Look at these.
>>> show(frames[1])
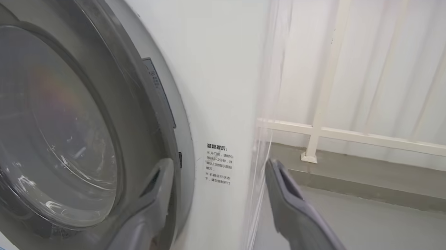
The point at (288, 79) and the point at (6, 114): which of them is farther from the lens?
the point at (288, 79)

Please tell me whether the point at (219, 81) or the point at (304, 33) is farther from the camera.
the point at (304, 33)

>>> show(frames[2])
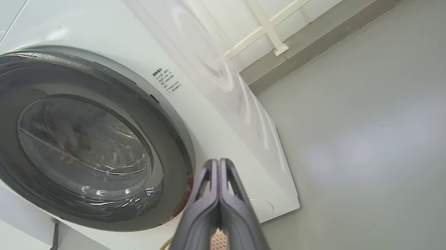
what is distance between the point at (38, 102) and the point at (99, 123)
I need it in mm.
approx. 114 mm

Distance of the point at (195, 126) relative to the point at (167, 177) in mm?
approx. 130 mm

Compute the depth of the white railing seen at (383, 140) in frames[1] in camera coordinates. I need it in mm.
approx. 980 mm

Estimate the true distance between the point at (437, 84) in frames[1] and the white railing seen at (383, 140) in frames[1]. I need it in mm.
approx. 281 mm

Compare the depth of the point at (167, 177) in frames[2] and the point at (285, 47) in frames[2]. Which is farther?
the point at (285, 47) in frames[2]

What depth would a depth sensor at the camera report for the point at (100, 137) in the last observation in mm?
approx. 509 mm

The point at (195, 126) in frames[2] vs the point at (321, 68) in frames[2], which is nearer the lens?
the point at (195, 126) in frames[2]

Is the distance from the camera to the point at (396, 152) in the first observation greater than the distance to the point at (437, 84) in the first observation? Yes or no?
yes

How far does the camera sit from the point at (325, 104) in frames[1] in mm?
approx. 978 mm

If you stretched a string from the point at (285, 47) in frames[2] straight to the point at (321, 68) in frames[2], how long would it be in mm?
approx. 233 mm

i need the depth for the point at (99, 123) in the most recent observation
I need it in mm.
approx. 477 mm

